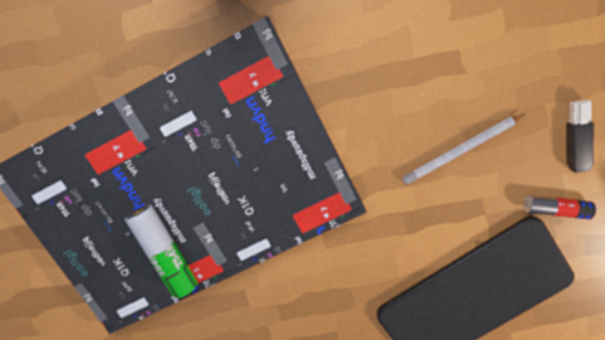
How far away from the viewer does the phone near column 477, row 293 sit, in inches? Just the number. 15.7
Checking: how far is the plug near column 580, row 137 from the battery near column 161, row 251, in inches? Just the number. 12.2
I'm wondering how far the spot at column 458, row 309 is from the phone near column 477, row 293. Report lengths in inches. Just the number. 0.8
Along the viewing direction, how far away is the book near column 198, row 170, in inches? Just the number. 14.0
